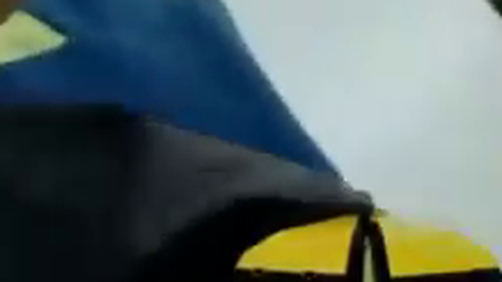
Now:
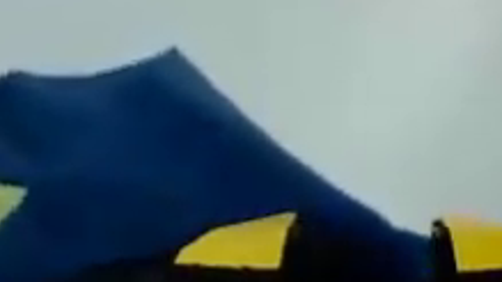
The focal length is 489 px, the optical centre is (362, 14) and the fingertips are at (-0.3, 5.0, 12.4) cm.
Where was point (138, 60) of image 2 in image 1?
out of view
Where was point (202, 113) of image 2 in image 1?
[233, 53]
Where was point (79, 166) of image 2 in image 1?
[118, 41]
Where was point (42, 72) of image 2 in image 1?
out of view
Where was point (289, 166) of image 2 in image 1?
[294, 126]
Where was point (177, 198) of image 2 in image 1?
[193, 98]
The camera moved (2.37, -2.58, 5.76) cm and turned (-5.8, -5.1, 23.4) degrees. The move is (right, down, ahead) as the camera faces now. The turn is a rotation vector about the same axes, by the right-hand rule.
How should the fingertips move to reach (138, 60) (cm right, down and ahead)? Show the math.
Match in image 1: out of view, so can't triangulate
Estimated depth ≈ 20.3 cm
Right of the camera ≈ -10.1 cm
Down from the camera ≈ 2.1 cm
Offset = (right, down, depth) - fingertips = (-10.1, 2.1, 20.3) - (-0.3, 5.0, 12.4) = (-9.8, -2.9, 7.9) cm
Between the fingers? no
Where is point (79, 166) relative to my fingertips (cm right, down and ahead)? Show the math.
Match in image 1: (118, 41)
Lens distortion: too large to triangulate
Estimated depth ≈ 15.3 cm
Right of the camera ≈ -10.5 cm
Down from the camera ≈ 5.6 cm
Offset = (right, down, depth) - fingertips = (-10.5, 5.6, 15.3) - (-0.3, 5.0, 12.4) = (-10.2, 0.6, 2.9) cm
Between the fingers? no
